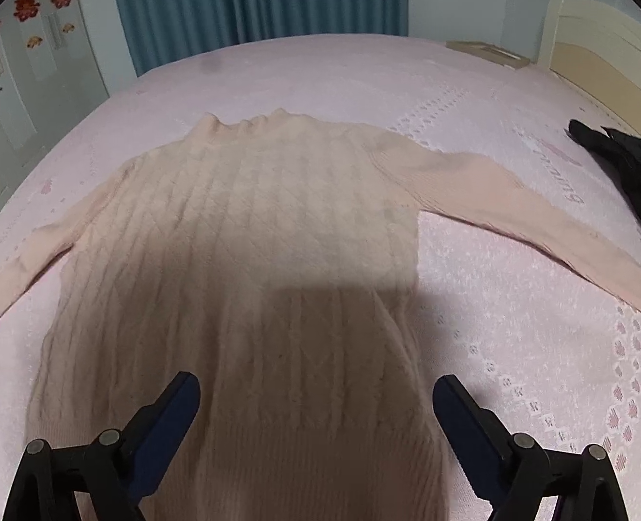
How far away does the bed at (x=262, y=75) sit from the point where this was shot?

Roughly 63.5 cm.

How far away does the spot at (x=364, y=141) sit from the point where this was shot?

Roughly 35.8 cm.

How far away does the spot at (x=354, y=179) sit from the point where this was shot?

Roughly 30.6 cm.

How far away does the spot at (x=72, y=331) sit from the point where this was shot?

Roughly 20.7 cm.

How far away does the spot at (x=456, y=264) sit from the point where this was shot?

Roughly 23.3 cm.

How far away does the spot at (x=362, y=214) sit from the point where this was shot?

Roughly 26.8 cm.

